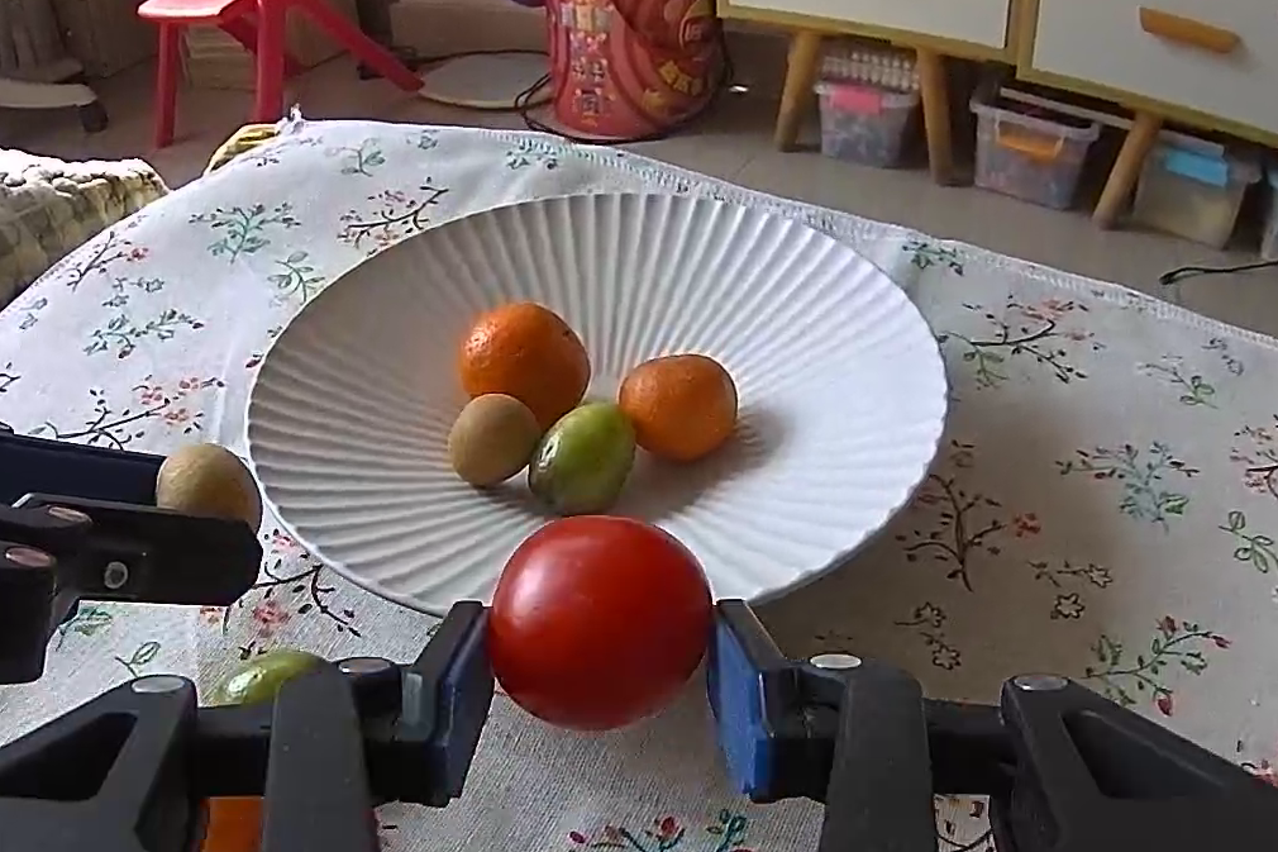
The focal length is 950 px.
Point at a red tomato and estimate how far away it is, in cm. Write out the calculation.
Location: (602, 620)
Opposite edges: (574, 728), (624, 518)
Span in pixels = sqrt((624 - 574)^2 + (728 - 518)^2) = 216 px
Physical span: about 3.1 cm
Distance from the camera = focal length * physical span / span in pixels = 950 * 3.1 / 216 = 13.6 cm
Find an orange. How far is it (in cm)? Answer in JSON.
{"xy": [233, 829], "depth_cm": 18.5}
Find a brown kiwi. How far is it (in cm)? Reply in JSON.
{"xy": [208, 488], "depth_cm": 17.9}
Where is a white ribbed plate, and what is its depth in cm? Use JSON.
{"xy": [796, 291], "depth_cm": 31.8}
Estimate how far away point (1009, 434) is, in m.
0.303
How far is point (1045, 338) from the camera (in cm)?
34.7
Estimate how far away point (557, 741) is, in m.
0.219
